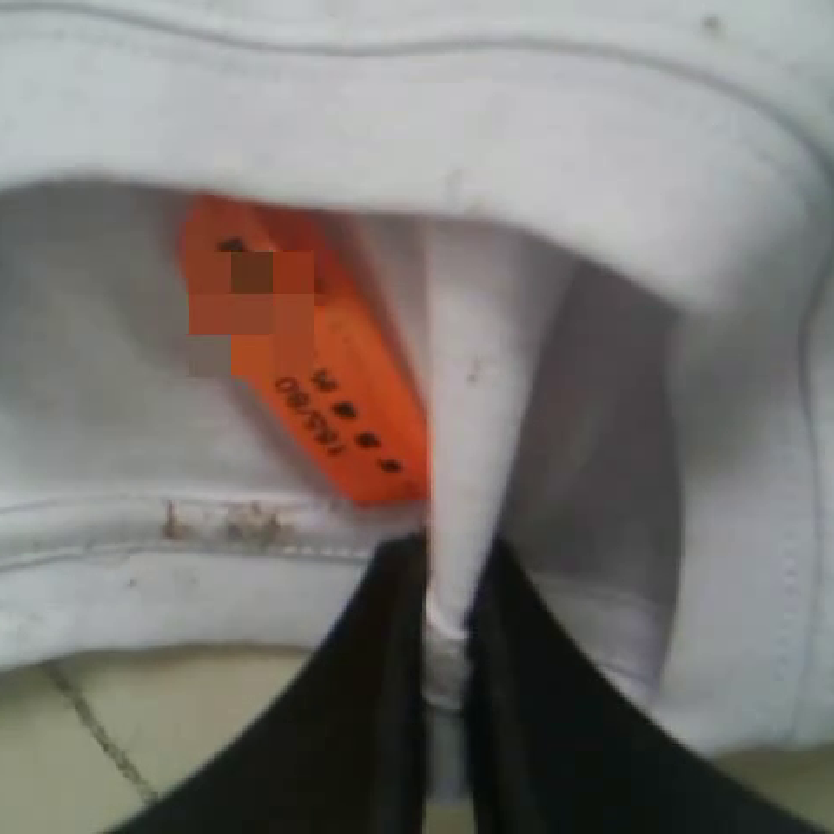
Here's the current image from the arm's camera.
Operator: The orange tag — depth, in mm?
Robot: About 103 millimetres
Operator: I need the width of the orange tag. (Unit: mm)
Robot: About 18 millimetres
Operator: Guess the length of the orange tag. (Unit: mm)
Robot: About 47 millimetres
